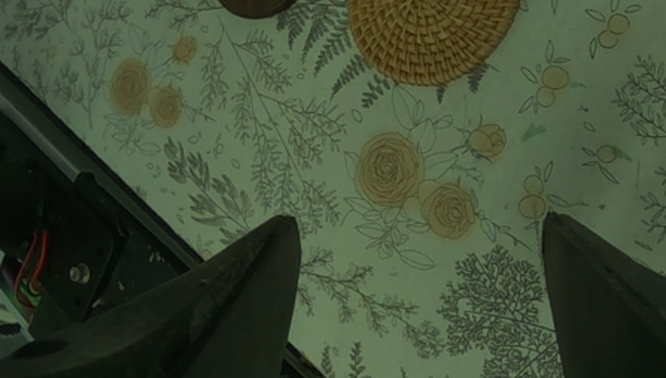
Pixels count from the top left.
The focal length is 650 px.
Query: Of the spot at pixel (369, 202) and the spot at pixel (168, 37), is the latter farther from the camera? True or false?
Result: true
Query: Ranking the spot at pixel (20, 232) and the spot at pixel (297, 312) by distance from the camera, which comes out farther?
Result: the spot at pixel (20, 232)
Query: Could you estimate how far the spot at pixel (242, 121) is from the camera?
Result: ~39.9 cm
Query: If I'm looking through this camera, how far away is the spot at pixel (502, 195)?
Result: ~30.1 cm
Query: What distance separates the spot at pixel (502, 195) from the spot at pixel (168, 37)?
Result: ~25.5 cm
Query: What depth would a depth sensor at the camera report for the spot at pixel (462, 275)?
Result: ~31.3 cm
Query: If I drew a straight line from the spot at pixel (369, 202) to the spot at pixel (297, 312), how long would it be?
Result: ~7.7 cm
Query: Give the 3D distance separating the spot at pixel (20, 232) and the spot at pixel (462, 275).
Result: ~32.3 cm
